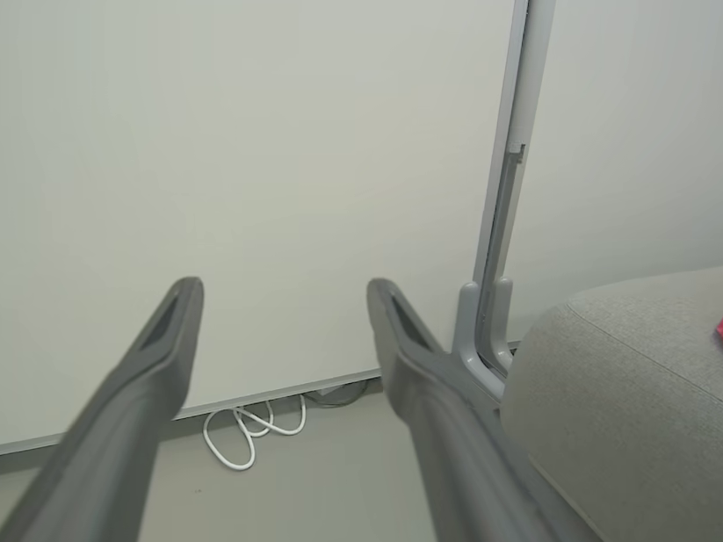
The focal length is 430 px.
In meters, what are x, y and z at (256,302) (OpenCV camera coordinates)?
(-0.176, 0.053, 0.705)

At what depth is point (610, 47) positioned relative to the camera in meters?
0.785

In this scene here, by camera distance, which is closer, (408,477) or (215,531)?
(215,531)

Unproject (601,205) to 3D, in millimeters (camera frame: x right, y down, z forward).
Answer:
(482, -133, 936)

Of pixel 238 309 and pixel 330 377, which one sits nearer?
pixel 238 309

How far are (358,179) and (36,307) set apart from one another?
52.6cm

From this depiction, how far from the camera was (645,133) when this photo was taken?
2.956ft

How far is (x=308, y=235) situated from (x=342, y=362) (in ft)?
0.897

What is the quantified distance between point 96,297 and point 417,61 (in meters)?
0.602

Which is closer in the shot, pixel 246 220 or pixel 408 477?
pixel 246 220

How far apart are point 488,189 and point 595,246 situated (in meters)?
0.327

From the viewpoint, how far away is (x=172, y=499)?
0.651 m

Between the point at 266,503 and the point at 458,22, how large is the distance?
79.9 centimetres

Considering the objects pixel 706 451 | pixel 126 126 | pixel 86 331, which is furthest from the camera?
pixel 86 331

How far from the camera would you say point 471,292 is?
88.8cm

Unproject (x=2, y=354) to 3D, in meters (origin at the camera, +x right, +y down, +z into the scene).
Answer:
(-0.534, 0.127, 0.565)

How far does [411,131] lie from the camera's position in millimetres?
699

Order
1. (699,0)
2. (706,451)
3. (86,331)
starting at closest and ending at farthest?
1. (706,451)
2. (86,331)
3. (699,0)

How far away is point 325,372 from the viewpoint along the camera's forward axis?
2.708 feet

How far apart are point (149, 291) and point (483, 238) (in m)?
0.605

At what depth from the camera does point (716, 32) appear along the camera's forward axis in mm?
866

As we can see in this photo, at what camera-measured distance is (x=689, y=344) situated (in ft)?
1.638

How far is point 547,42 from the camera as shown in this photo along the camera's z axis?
0.732m
